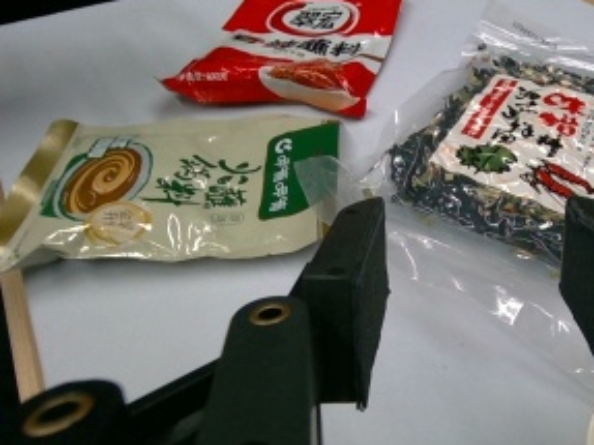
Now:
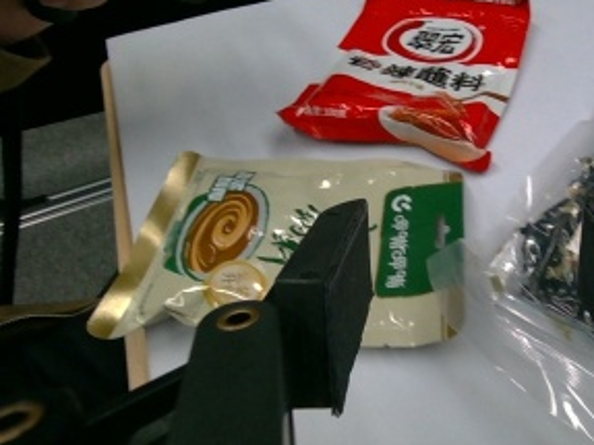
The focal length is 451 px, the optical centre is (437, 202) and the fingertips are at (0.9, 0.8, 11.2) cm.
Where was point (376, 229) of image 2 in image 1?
[260, 169]
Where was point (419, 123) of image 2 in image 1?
[296, 78]
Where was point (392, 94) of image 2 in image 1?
[273, 60]
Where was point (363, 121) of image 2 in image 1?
[245, 82]
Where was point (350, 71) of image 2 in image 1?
[233, 44]
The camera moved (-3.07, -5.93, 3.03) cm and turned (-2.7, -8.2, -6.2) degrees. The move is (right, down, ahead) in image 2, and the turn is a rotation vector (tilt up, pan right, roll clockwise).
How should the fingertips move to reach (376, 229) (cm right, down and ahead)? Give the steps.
Same point in image 1: (260, 169)
Lens distortion: small
Corrected for the turn = (260, 169) rotated by (2.7, 8.2, 6.2) degrees = (336, 135)
Disparity in y = 135 - 229 = -94 px
Pixels from centre = 135 - 202 = -67 px
Depth = (focal length * move down - pixels from centre * move ahead) / disparity = (451 * (-5.93) - (-67) * 3.03) / (-94) = (-2674.43 - (-203.01)) / (-94) = -2471.42 / (-94) = 26.3 cm
Right of the camera = (x - centre x) * depth / focal length = (376 - 437) * 26.3 / 451 = -3.6 cm
Down from the camera = (y - centre y) * depth / focal length = (229 - 202) * 26.3 / 451 = 1.6 cm
Offset = (right, down, depth) - fingertips = (-3.6, 1.6, 26.3) - (0.9, 0.8, 11.2) = (-4.5, 0.8, 15.1) cm
Between the fingers? no
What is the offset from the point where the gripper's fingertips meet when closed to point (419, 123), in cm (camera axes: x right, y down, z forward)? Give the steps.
Same point in image 1: (296, 78)
Lens distortion: small
Corrected for the turn = (296, 78) rotated by (2.7, 8.2, 6.2) degrees = (378, 48)
Disparity in y = 48 - 123 = -75 px
Pixels from centre = 48 - 202 = -154 px
Depth = (focal length * move down - pixels from centre * move ahead) / disparity = (451 * (-5.93) - (-154) * 3.03) / (-75) = (-2674.43 - (-466.62)) / (-75) = -2207.81 / (-75) = 29.4 cm
Right of the camera = (x - centre x) * depth / focal length = (419 - 437) * 29.4 / 451 = -1.2 cm
Down from the camera = (y - centre y) * depth / focal length = (123 - 202) * 29.4 / 451 = -5.1 cm
Offset = (right, down, depth) - fingertips = (-1.2, -5.1, 29.4) - (0.9, 0.8, 11.2) = (-2.1, -5.9, 18.2) cm
Between the fingers? no
